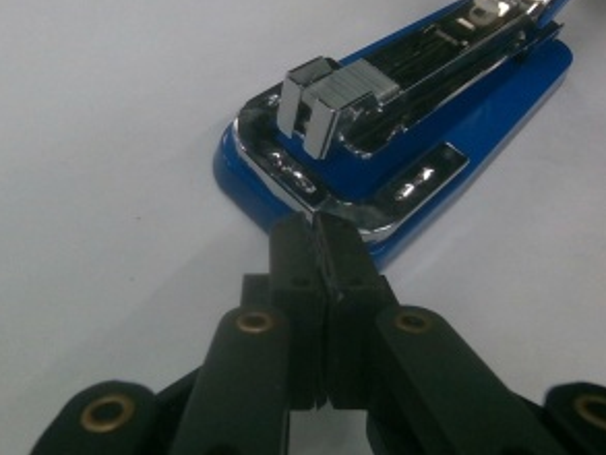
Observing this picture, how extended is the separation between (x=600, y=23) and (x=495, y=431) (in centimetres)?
21.7

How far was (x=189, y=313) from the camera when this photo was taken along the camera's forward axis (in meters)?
0.102

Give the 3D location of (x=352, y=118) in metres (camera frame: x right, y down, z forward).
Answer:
(0.010, -0.024, 0.098)

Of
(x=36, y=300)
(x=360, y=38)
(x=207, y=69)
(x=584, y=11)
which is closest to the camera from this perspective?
(x=36, y=300)

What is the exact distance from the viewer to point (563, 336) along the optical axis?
0.384 feet

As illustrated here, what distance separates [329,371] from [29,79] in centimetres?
12.7

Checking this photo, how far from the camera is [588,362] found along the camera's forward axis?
0.114 meters

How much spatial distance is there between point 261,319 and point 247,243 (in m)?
0.050

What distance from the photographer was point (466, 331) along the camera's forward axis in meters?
0.113

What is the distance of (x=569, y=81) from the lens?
0.577 feet

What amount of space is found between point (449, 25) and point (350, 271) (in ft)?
0.292

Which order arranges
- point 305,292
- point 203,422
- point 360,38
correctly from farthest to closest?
point 360,38
point 305,292
point 203,422

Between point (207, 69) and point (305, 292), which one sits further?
point (207, 69)

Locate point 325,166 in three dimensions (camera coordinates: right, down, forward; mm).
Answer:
(5, -15, 112)

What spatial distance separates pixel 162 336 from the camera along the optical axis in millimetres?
98

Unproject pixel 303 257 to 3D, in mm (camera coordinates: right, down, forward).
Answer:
(0, 5, 81)

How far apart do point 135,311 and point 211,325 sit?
0.018 metres

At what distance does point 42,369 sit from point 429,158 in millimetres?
104

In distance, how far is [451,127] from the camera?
134 millimetres

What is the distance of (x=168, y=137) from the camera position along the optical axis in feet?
0.422

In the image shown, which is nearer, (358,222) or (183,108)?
(358,222)

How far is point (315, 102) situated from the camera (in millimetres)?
92

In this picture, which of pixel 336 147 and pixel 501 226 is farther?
pixel 501 226
